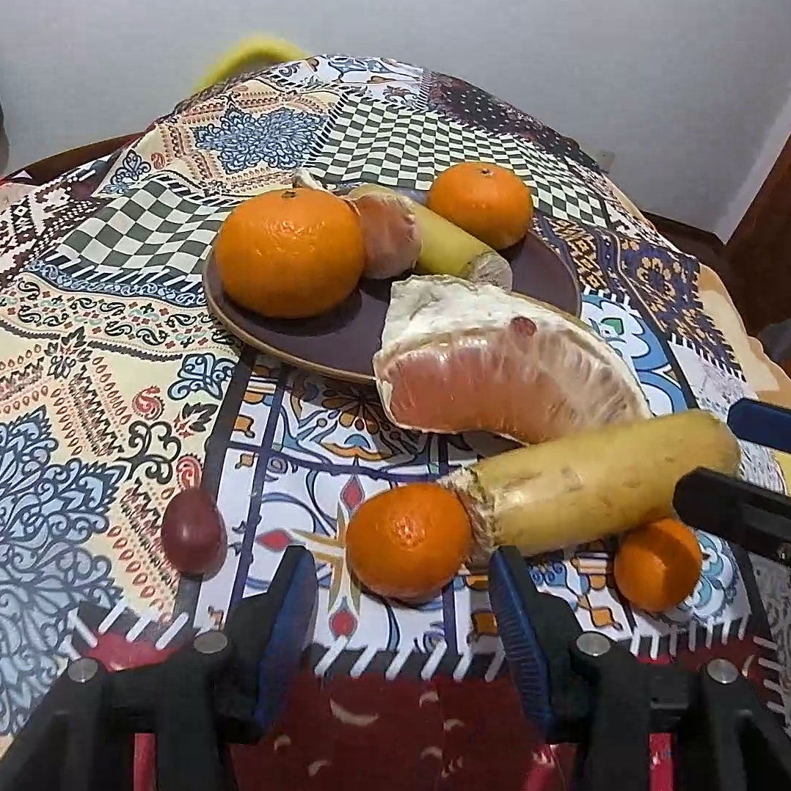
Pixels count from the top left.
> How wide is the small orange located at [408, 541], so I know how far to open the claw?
3.7 cm.
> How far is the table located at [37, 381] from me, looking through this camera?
14.7 cm.
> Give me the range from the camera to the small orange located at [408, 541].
11.8 cm.
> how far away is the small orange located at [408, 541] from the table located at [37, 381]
17.1 cm.
